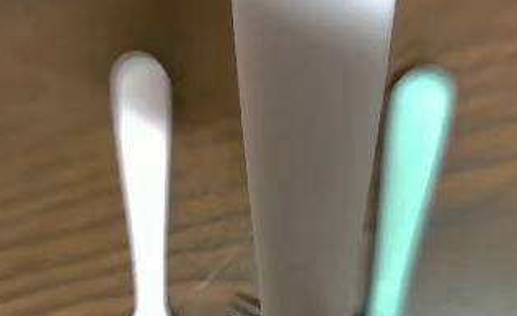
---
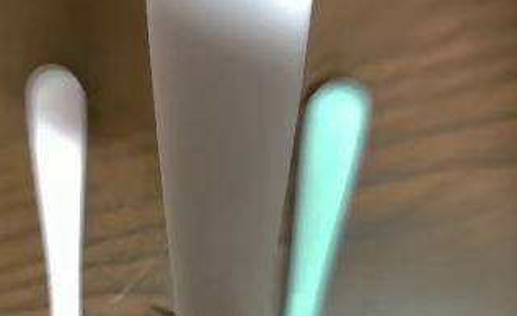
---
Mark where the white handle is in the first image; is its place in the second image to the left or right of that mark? Left
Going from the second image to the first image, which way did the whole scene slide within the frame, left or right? Right
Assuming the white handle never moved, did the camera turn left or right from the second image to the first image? Left
